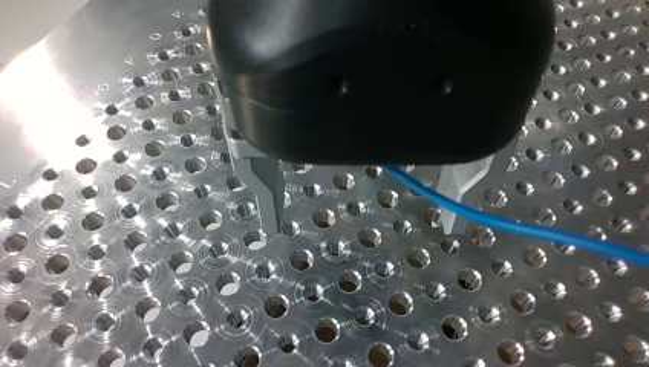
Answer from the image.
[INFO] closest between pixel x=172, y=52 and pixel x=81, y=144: pixel x=81, y=144
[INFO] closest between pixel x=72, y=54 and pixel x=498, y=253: pixel x=498, y=253
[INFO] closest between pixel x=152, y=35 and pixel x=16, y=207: pixel x=16, y=207
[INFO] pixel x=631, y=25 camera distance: 25.8 centimetres
